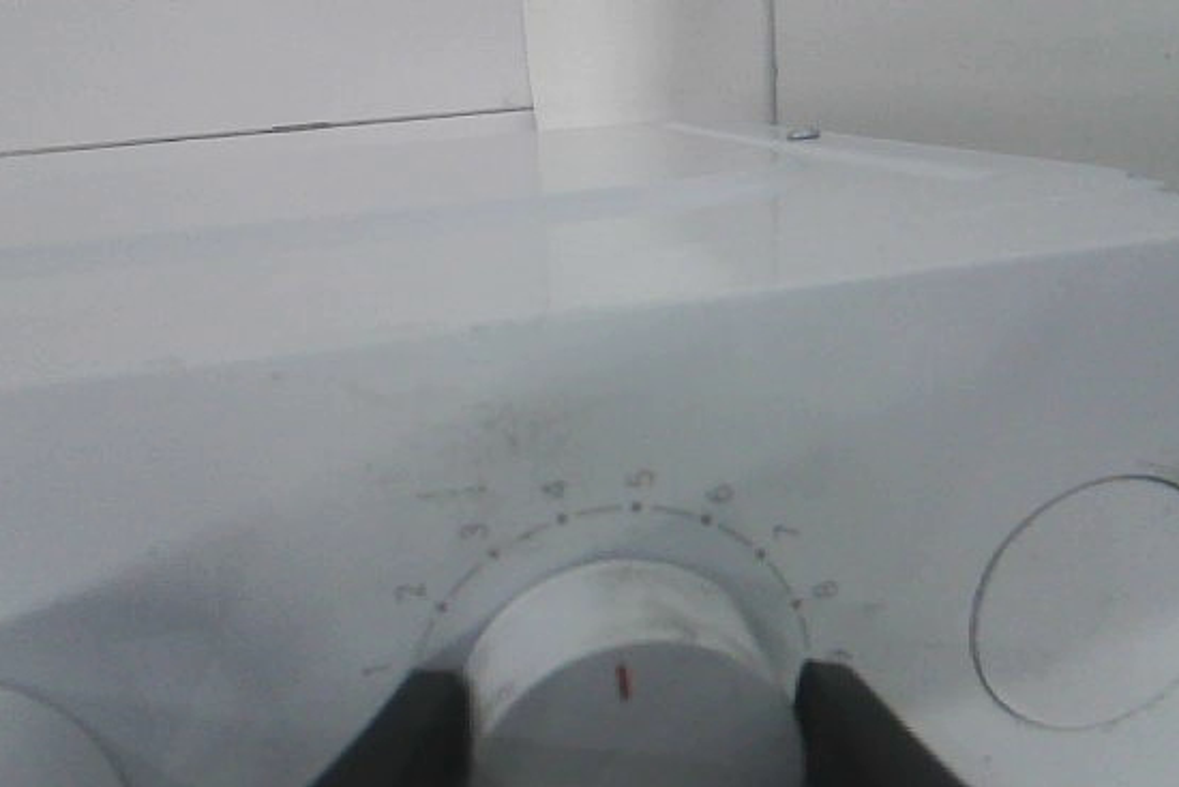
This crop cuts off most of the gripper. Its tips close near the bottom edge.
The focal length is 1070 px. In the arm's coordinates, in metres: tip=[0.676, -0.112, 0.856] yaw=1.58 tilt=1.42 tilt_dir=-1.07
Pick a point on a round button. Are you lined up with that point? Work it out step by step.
Round button: at (1098, 603)
Where the gripper would land if lowered vertically: (616, 752)
Error right in the picture ≈ -0.011 m (measured parallel to the ground, though from here the point appears right of the landing spot)
Error up in the picture ≈ -0.001 m
Picture right, in the arm's axes = (cos(yaw), sin(yaw)) = (cos(1.58), sin(1.58)) = (-0.009, 1.000)
Picture up, in the arm's axes = (-sin(yaw), cos(yaw)) = (-1.000, -0.009)
Move = error right × picture right + error up × picture up = -0.011 × (-0.009, 1.000) + (-0.001) × (-1.000, -0.009) = (0.001, -0.011) m
New position = tip + move = (0.676, -0.112) + (0.001, -0.011) = (0.677, -0.123) m
Length of the move = √(0.001² + (-0.011)²) = 0.011 m
Lined up (within 0.02 m)? 0.011 < 0.02, so yes
